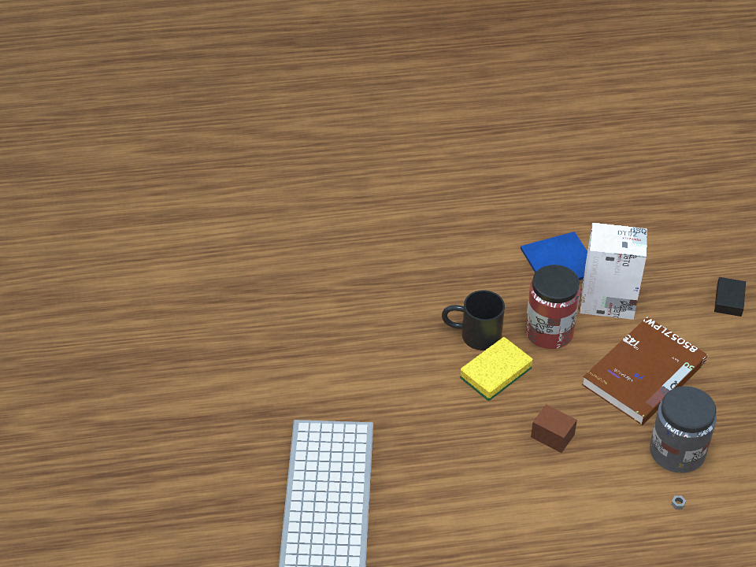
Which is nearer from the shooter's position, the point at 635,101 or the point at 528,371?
the point at 528,371

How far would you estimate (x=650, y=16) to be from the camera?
301.0 cm

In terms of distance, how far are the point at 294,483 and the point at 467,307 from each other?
0.440 meters

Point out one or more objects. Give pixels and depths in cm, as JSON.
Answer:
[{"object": "keyboard", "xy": [327, 494], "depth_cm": 214.9}, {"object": "sponge", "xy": [496, 368], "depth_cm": 230.5}]

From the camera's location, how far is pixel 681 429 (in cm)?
211.4

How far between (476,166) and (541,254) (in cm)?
26.6

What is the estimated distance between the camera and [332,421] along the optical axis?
2246 millimetres

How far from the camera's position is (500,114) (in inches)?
109.73

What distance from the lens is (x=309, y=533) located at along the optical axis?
2.102 m

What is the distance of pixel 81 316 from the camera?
242.0 cm

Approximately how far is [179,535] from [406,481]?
36.2cm

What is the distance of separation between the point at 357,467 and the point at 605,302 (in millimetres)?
541

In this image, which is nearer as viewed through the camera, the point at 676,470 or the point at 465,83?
the point at 676,470

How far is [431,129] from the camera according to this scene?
2.756 meters

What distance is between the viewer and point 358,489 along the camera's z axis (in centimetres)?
215.2

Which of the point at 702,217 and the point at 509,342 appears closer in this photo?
the point at 509,342

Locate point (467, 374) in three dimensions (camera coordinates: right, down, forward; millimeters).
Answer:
(149, 151, 2299)

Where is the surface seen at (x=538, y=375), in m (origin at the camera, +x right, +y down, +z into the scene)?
(0.270, 0.155, 2.329)
